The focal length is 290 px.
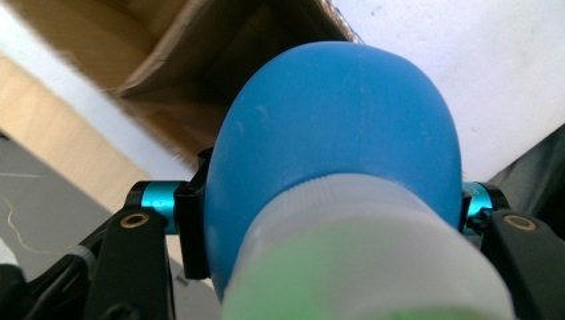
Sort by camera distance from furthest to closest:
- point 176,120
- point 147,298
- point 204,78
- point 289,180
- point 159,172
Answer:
point 159,172 > point 204,78 > point 176,120 > point 289,180 > point 147,298

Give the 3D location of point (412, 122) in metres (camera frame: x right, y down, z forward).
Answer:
(0.042, -0.012, 0.093)

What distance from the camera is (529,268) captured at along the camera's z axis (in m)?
0.070

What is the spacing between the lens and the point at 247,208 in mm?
90

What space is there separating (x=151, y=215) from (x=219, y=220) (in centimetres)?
2.1

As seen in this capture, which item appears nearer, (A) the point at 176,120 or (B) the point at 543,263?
(B) the point at 543,263

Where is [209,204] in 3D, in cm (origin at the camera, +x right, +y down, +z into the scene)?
(-2.5, 1.5, 9.8)

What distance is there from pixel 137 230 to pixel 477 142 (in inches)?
13.14

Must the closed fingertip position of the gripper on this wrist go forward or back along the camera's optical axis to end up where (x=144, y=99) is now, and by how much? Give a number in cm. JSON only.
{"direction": "forward", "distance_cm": 3.7}

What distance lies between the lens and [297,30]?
262mm

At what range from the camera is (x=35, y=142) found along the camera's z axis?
12.14 inches

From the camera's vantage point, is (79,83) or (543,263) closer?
(543,263)

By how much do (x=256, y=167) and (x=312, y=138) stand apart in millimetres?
20

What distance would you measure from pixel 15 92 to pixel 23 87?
11mm

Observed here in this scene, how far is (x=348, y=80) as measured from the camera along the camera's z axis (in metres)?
0.093

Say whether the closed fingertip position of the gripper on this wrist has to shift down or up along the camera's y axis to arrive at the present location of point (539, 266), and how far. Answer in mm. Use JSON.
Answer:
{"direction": "down", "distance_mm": 18}

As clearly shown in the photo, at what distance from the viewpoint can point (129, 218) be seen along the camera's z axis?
0.087m

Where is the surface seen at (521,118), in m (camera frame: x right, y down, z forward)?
(0.246, -0.043, 0.296)

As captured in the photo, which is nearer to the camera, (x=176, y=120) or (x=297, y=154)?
(x=297, y=154)

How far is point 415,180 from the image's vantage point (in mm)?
90

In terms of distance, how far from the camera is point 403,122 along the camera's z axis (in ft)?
0.302

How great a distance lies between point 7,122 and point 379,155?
38.7 centimetres

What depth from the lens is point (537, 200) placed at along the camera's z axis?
0.418 meters

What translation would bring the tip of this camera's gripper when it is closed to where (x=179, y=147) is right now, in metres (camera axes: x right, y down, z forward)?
(-0.058, -0.013, 0.021)

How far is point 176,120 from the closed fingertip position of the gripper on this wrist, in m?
0.090

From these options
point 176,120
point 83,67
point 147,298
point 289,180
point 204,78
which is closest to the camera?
point 147,298

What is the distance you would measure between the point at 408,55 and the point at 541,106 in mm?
150
